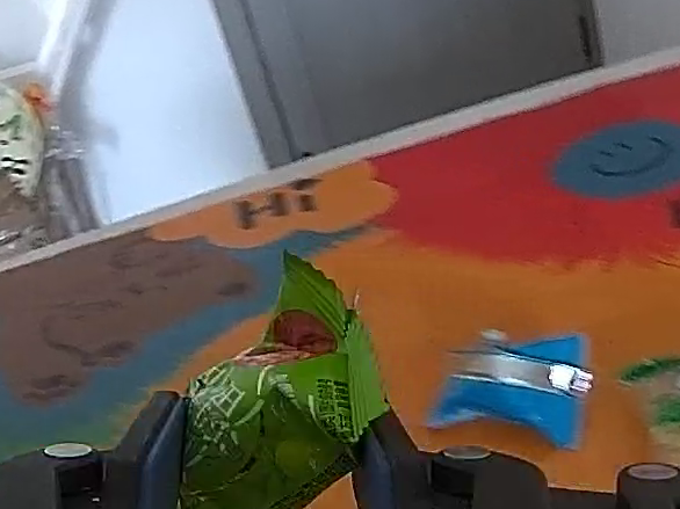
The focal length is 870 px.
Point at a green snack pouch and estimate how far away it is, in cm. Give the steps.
Position in the image: (275, 429)
Opposite edges: (188, 386), (326, 491)
Size in the image = sqrt((326 - 188)^2 + (491 - 386)^2) = 173 px
Physical size ≈ 2.8 cm
Distance from the camera = focal length * physical size / size in the image = 870 * 2.8 / 173 = 14.1 cm
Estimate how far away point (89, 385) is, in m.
0.44
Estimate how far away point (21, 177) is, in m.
1.73
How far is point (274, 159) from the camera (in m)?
2.09
